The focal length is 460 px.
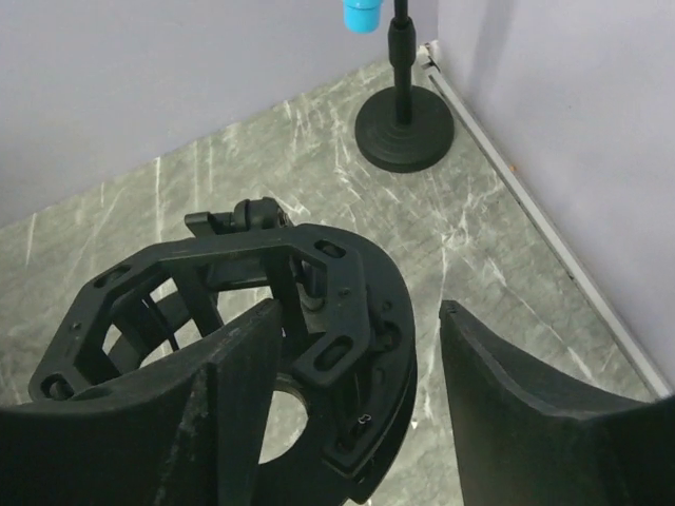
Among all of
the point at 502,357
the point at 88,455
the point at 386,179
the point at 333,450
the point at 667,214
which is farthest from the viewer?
the point at 386,179

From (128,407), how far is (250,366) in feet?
0.170

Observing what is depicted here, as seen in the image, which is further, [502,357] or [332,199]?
[332,199]

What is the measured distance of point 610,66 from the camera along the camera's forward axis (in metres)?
0.309

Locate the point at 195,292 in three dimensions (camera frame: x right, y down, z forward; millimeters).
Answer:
(-49, 14, 166)

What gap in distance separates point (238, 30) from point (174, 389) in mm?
450

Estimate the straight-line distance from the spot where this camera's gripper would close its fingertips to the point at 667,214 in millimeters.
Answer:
297

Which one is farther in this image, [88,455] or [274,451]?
[274,451]

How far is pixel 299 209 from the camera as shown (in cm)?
49.5

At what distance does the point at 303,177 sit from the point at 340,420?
1.346 ft

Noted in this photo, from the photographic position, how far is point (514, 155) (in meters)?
0.495

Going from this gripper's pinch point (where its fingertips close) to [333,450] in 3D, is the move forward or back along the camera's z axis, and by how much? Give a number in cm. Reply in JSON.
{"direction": "back", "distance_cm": 3.2}

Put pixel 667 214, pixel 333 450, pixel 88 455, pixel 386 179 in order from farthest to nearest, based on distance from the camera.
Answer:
pixel 386 179 > pixel 667 214 > pixel 333 450 > pixel 88 455

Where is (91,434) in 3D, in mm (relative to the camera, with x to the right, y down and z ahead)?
(-28, 20, 54)

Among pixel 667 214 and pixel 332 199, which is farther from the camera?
pixel 332 199

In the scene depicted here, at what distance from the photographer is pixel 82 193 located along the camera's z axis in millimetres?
545

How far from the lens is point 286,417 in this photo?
1.375ft

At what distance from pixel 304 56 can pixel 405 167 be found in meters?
0.168

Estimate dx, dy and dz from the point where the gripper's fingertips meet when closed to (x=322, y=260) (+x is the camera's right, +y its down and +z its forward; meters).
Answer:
(-0.012, -0.016, -0.004)

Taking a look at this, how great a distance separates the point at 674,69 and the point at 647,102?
1.29 inches

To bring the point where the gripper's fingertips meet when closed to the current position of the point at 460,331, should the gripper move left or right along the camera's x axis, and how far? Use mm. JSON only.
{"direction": "right", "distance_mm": 23}

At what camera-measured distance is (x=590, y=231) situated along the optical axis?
426mm

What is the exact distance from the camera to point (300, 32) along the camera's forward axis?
1.579 ft

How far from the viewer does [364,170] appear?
19.71 inches

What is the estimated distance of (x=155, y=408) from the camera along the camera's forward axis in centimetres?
6.8

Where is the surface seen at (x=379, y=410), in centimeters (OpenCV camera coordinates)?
(1.1, 4.2, 12.1)

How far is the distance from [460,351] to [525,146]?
0.423m
